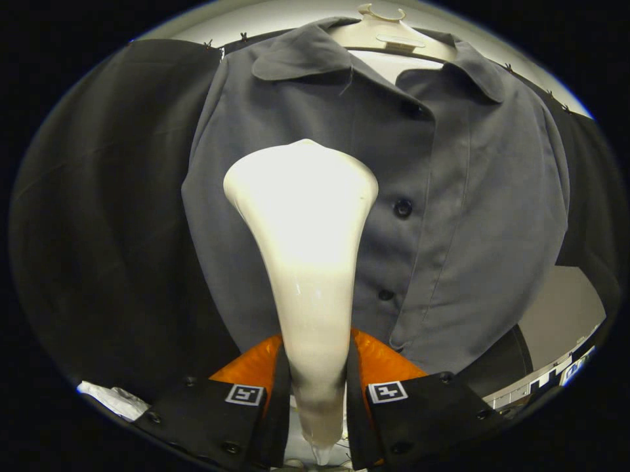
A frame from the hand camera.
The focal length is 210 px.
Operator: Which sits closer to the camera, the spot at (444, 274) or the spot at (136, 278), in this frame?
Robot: the spot at (444, 274)
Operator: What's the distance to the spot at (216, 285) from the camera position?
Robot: 24 centimeters
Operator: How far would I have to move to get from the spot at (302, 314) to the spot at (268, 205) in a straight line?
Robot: 7 centimeters
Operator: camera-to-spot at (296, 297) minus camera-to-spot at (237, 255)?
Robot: -13 centimeters
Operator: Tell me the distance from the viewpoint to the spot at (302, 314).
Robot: 10 centimeters
